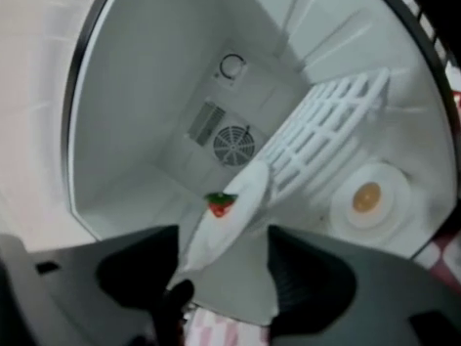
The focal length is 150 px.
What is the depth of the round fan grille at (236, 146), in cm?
29.3
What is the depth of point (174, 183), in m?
0.35
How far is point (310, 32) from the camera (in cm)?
9.9
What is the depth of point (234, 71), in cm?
24.2
